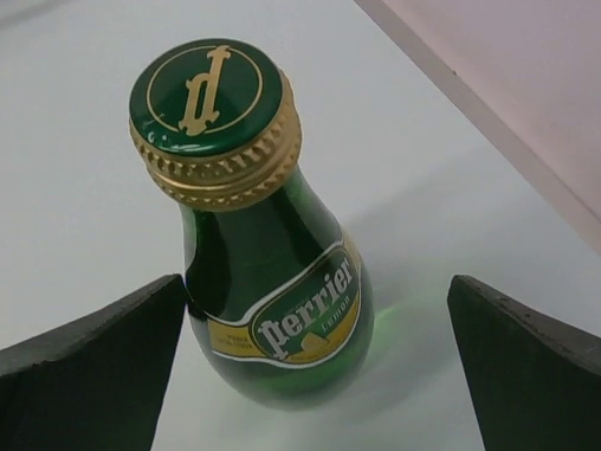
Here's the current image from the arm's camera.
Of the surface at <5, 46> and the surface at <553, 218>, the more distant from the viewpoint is the surface at <5, 46>.
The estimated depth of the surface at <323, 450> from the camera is 9 inches.
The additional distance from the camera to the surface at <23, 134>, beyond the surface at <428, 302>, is 3 inches.
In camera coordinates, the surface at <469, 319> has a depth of 5 inches.
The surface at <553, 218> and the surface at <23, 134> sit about 14 inches from each other.
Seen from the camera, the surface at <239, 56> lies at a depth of 3 inches.
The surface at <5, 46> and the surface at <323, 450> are 15 inches apart.
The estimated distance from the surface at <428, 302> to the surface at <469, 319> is 5 inches.
